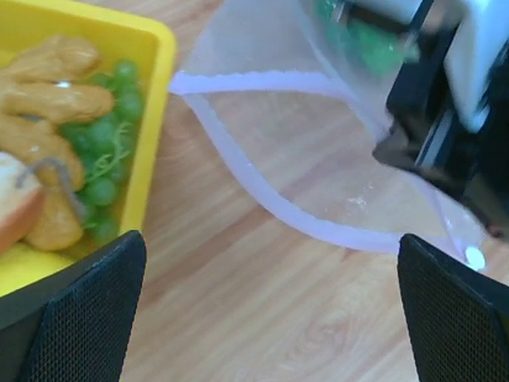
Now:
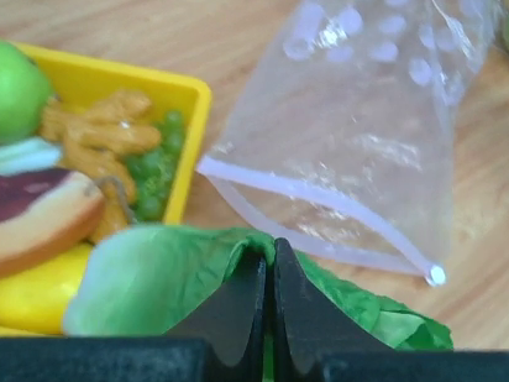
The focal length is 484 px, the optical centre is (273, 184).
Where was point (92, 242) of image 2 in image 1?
[28, 243]
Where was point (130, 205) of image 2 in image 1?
[76, 192]
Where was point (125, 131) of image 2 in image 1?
[64, 93]
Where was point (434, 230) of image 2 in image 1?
[427, 205]
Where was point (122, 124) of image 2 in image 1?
[61, 83]
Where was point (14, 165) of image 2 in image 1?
out of view
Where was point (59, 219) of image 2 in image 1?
out of view
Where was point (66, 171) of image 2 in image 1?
out of view
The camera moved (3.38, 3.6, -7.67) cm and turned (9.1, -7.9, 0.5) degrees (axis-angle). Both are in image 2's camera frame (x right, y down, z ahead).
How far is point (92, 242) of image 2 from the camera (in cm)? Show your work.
In image 1: (28, 243)
Lens distortion: small
With the camera's turn undone = (28, 243) rotated by (-9.1, 7.9, -0.5) degrees = (102, 319)
Parallax in y = 319 - 242 = 77 px
Pixels from centre = 319 - 184 = 135 px
Depth = (focal length · move down - pixels from centre · move ahead) / parallax = (484 · 3.6 - 135 · (-7.67)) / 77 = (1742.4 - (-1035.45)) / 77 = 2777.85 / 77 = 36.1 cm
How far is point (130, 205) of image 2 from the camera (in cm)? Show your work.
In image 1: (76, 192)
Lens distortion: small
With the camera's turn undone = (76, 192) rotated by (-9.1, 7.9, -0.5) degrees = (148, 269)
Parallax in y = 269 - 205 = 64 px
Pixels from centre = 269 - 184 = 85 px
Depth = (focal length · move down - pixels from centre · move ahead) / parallax = (484 · 3.6 - 85 · (-7.67)) / 64 = (1742.4 - (-651.95)) / 64 = 2394.35 / 64 = 37.4 cm
